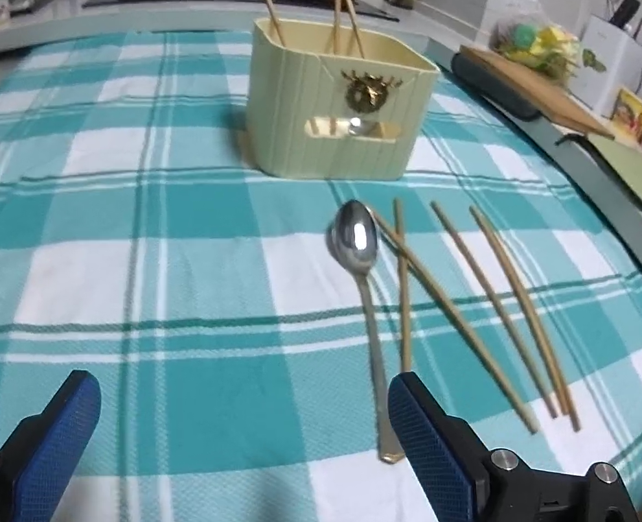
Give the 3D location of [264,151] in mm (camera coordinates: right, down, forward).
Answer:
(-49, -99, 349)

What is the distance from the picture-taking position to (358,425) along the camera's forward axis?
0.213m

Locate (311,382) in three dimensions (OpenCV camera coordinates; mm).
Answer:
(-4, 71, 226)

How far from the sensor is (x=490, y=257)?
354 mm

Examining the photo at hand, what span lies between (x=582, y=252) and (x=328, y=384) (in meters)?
0.367

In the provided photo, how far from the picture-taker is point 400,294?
0.958 feet

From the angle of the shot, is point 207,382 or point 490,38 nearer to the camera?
point 207,382

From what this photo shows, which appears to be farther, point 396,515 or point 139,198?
point 139,198

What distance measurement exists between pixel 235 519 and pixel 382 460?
0.085m

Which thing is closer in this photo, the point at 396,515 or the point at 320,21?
the point at 396,515

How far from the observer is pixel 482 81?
67.3cm

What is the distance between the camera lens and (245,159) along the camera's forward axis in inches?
14.70

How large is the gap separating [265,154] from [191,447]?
0.257 metres

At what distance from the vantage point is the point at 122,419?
0.591ft

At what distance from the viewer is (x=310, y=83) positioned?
0.299 meters

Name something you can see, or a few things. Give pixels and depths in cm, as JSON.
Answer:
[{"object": "wooden cutting board", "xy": [530, 84], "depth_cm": 63.2}, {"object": "metal spoon", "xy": [361, 272], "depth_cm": 29.4}, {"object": "checked tablecloth", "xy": [114, 240], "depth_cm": 26.7}, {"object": "cream utensil holder", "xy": [339, 107], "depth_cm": 32.1}]

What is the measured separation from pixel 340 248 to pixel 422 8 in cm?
120.8

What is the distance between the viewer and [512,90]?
0.608 m
